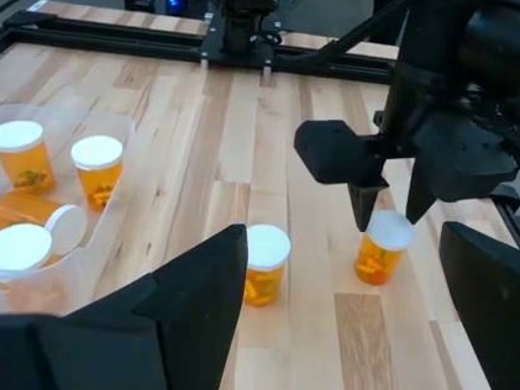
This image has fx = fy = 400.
the white-capped translucent orange pill bottle @ [389, 235] how wide
I need it in metres. Use a full sentence.

The real-world width of the white-capped translucent orange pill bottle @ [389, 235] is close to 0.040 m.

camera to the white-capped translucent orange pill bottle @ [389, 235] distance pls
I need it in metres. Use a full sentence.

The camera is separated from the white-capped translucent orange pill bottle @ [389, 235] by 0.367 m.

How far is it from the white cap @ [268, 243] over to the white-capped translucent orange pill bottle @ [389, 235], in metres? Use a full sentence.

Measured in 3D, the distance from the white cap @ [268, 243] to the white-capped translucent orange pill bottle @ [389, 235] is 0.112 m.

What size is the white-capped translucent orange pill bottle @ [389, 235] along its longest edge, in metres? Use a full sentence.

Measured along its longest side, the white-capped translucent orange pill bottle @ [389, 235] is about 0.078 m.

Depth estimate for the white cap @ [268, 243], please. I need it in metres. Use a full sentence.

The depth at the white cap @ [268, 243] is 0.336 m.

